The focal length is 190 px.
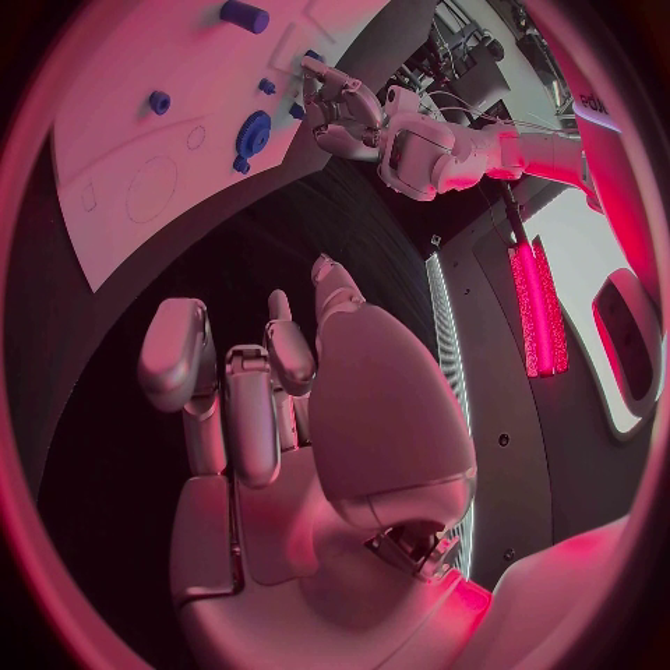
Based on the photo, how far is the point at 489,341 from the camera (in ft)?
4.113

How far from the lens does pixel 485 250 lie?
67.28 inches

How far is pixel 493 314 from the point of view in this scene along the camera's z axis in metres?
1.318

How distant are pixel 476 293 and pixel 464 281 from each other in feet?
0.875

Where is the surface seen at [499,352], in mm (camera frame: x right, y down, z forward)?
(1349, 112, 1145)

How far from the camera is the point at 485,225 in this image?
6.153ft

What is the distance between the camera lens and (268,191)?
434 millimetres

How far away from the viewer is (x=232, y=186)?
0.273 metres

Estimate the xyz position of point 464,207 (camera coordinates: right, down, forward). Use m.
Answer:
(1.930, -1.472, 2.071)

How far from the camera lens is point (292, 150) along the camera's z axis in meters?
0.364

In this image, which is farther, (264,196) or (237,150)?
(264,196)

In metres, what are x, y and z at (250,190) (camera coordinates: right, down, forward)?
(-0.173, -0.253, 0.345)

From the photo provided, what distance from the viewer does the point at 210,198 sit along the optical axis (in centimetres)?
23.9

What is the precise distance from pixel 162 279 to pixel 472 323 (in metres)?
2.038

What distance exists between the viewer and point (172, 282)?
24.6 cm

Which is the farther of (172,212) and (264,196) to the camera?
(264,196)

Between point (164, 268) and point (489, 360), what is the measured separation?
1834 millimetres

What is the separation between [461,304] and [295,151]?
6.441 ft

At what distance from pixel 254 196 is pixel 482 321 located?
6.161 ft
